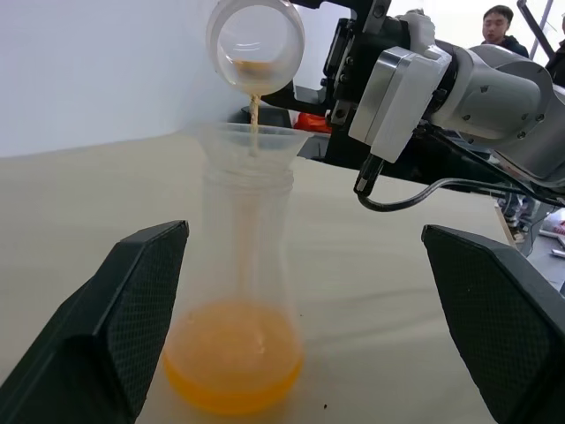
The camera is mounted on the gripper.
[request] Looking at this photo, what's the depth of the surface at (434, 125)? (in centimetres) Digits only.
[reply] 21.5
[request] What's the camera's distance to the surface at (449, 48)? (in centimetres) Digits only.
[reply] 19.4
[request] Is it the surface at (523, 148) or the surface at (469, 52) that's closer to the camera?
[reply] surface at (469, 52)
